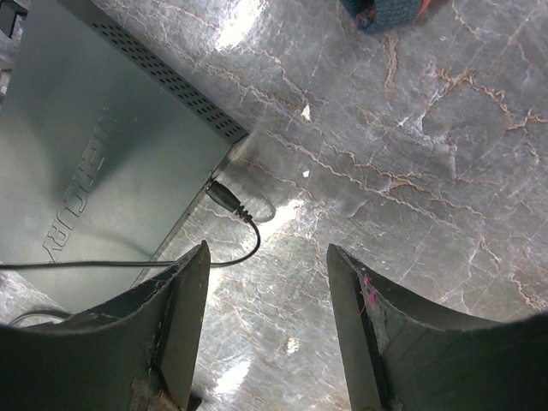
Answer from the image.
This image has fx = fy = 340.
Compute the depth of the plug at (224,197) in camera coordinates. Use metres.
0.161

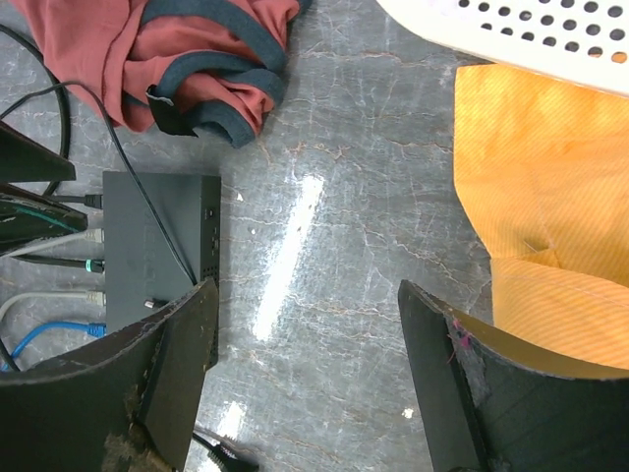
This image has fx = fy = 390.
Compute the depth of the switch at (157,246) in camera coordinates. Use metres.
0.306

